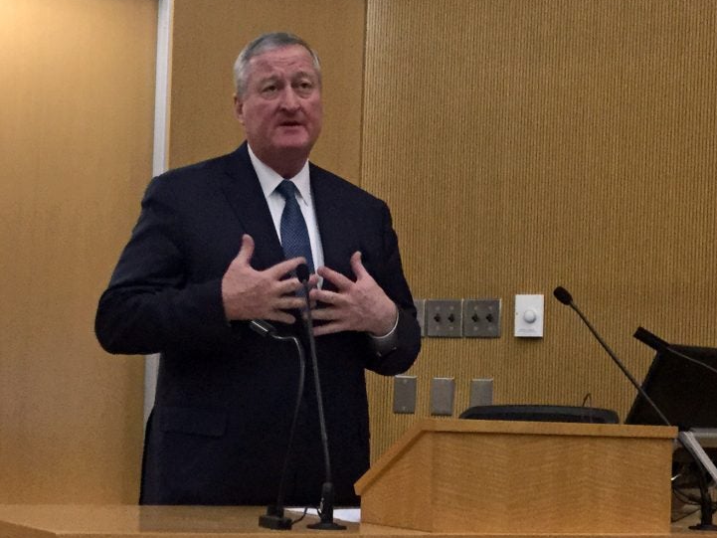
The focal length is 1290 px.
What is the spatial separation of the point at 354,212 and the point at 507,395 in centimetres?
144

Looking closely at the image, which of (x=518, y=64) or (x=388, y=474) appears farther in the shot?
(x=518, y=64)

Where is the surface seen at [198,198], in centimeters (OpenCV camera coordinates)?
(-34, -15, 275)

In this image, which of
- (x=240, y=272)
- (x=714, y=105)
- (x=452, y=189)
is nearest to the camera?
(x=240, y=272)

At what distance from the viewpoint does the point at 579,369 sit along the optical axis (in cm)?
397

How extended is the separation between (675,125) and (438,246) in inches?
38.5

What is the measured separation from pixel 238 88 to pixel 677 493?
1306mm

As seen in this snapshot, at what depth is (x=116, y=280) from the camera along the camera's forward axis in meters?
2.60

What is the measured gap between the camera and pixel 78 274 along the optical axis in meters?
4.38

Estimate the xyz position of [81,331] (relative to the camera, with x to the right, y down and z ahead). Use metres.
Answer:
(-0.94, 0.21, 4.37)

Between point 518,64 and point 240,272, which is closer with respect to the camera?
point 240,272

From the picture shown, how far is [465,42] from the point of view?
443 centimetres

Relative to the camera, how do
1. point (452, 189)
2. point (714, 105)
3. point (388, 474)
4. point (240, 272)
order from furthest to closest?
point (452, 189)
point (714, 105)
point (240, 272)
point (388, 474)

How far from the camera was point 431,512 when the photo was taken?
1852 mm

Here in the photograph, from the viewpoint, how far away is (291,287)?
2337 millimetres

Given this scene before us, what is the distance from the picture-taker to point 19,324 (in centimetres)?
427

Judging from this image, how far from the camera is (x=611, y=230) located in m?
3.93

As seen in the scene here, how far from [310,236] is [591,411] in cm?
83

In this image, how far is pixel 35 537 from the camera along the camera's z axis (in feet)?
5.29

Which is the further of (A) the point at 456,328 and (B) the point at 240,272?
(A) the point at 456,328

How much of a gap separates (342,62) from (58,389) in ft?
5.07

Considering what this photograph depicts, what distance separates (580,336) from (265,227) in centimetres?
156

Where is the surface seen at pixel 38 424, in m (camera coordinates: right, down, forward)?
(-1.07, 0.52, 4.30)
